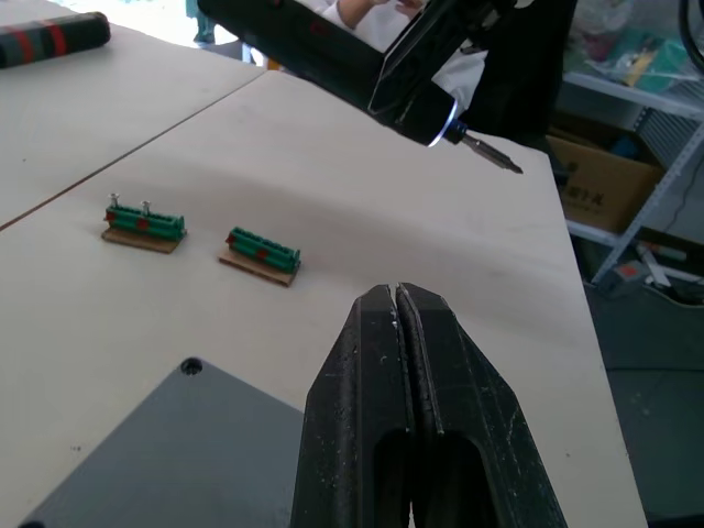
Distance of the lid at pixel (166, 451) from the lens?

13.3 cm

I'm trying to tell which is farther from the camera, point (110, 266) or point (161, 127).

point (161, 127)

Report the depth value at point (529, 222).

42.0 cm

